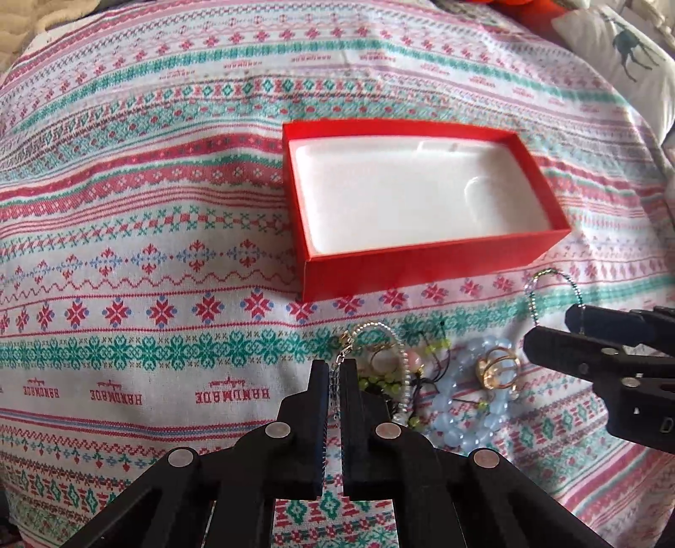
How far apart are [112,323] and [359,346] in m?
0.151

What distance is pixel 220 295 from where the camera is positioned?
170 millimetres

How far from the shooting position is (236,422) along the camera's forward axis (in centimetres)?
15.1

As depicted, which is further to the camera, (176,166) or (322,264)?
(176,166)

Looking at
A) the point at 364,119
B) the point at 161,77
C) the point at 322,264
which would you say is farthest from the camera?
the point at 161,77

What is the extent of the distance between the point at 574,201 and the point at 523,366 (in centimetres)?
20.2

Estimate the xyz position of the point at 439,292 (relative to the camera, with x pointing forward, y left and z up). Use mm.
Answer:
(197, -68, -6)

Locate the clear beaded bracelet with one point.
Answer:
[396, 337]

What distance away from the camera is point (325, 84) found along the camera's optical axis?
240 mm

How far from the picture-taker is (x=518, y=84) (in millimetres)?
312

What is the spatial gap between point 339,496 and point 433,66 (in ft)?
1.386

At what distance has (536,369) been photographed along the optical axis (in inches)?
7.25

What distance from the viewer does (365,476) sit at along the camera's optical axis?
67 mm

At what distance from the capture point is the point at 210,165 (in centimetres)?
20.2

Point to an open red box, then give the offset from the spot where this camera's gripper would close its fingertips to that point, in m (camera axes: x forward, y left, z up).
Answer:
(422,269), offset (0.045, -0.050, 0.042)

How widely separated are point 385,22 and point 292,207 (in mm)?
317

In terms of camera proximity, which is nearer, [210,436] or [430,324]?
[210,436]

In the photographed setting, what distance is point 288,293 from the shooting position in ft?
0.615

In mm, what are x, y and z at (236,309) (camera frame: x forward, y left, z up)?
(168, 57, -15)
